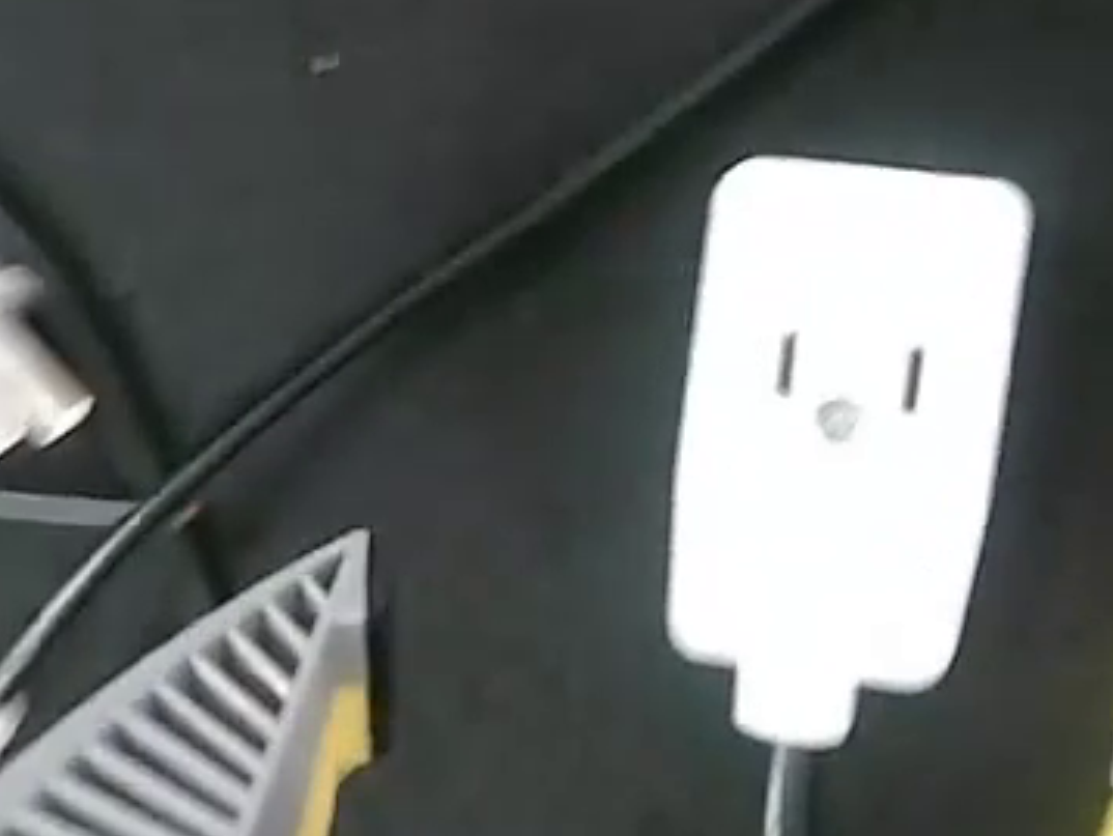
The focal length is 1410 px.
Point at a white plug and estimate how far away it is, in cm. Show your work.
Position in the image: (856, 299)
Opposite edges: (681, 433), (992, 477)
Span in pixels = sqrt((992 - 681)^2 + (477 - 433)^2) = 314 px
True span: about 3.0 cm
Distance = focal length * true span / span in pixels = 1410 * 3.0 / 314 = 13.5 cm
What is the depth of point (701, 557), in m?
0.14
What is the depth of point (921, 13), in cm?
15.5
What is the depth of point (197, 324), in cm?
16.7
